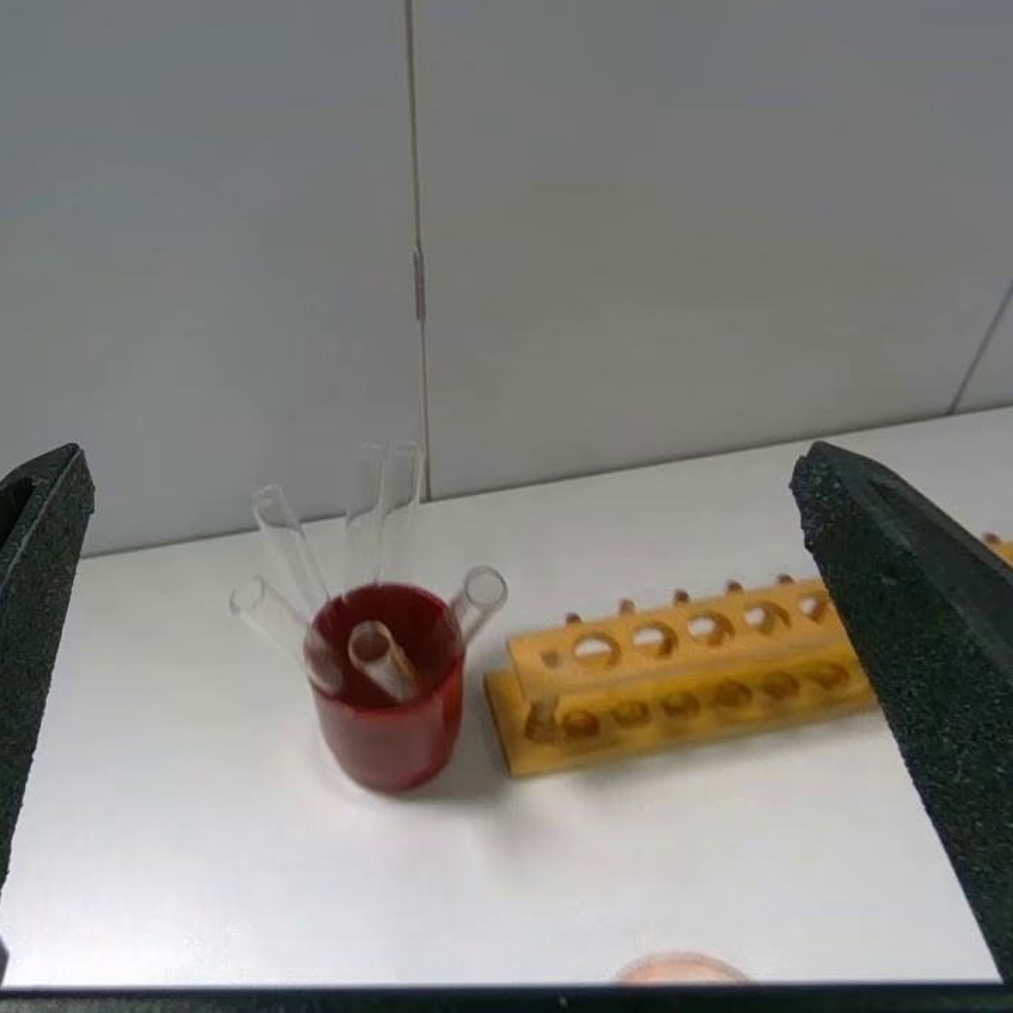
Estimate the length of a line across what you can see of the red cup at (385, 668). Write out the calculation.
Real size ≈ 11.1 cm
Edges: (385, 584), (385, 791)
Apparent size = 791 - 584 = 207 px
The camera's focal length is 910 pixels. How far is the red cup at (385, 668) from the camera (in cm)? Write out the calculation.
Depth = focal length · real size / apparent size = 910 · 11.1 / 207 = 48.8 cm
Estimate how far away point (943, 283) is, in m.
0.576
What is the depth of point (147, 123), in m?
0.446
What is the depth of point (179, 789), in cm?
50.9
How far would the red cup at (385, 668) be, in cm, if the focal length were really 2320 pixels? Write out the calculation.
Depth = focal length · real size / apparent size = 2320 · 11.1 / 207 = 124.4 cm
